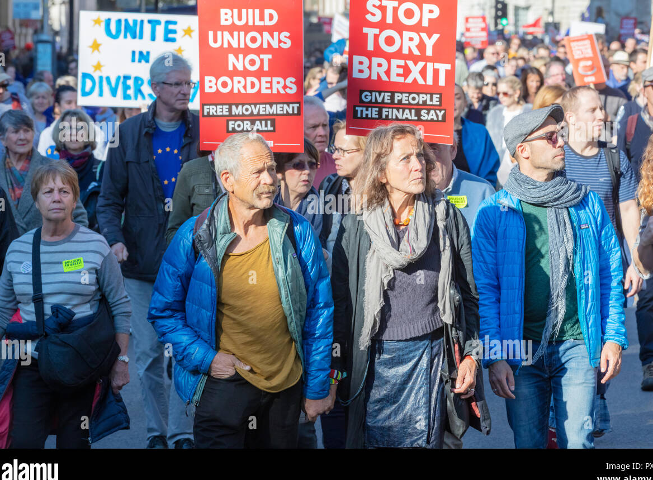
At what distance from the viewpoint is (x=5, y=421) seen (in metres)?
5.18

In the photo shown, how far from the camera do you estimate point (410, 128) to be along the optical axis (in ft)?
16.0

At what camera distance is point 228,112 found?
237 inches

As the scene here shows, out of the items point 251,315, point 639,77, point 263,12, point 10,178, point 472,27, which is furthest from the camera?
point 472,27

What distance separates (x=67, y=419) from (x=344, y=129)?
7.37ft

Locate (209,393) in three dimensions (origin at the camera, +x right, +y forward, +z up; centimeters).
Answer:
(-51, 473, -67)

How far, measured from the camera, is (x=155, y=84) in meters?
6.79

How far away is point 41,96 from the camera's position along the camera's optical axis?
12.8 metres

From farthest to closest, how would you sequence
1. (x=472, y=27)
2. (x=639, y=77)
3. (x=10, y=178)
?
1. (x=472, y=27)
2. (x=639, y=77)
3. (x=10, y=178)

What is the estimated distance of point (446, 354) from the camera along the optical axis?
15.7ft

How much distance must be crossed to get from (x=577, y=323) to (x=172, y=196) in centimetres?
271

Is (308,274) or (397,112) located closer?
(308,274)

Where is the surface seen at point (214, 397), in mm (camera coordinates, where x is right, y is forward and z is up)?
(-491, 4718, -688)

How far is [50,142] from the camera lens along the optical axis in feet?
34.7

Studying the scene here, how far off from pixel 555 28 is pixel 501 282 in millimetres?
41127

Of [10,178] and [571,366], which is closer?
[571,366]

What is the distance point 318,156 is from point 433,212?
1667mm

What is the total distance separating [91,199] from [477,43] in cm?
2249

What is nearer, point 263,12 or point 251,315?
point 251,315

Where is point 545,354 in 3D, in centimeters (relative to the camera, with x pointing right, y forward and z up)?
(102, 498, -53)

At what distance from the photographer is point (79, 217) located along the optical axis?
663cm

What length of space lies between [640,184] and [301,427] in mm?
2184

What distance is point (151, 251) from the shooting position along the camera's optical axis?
6727 millimetres
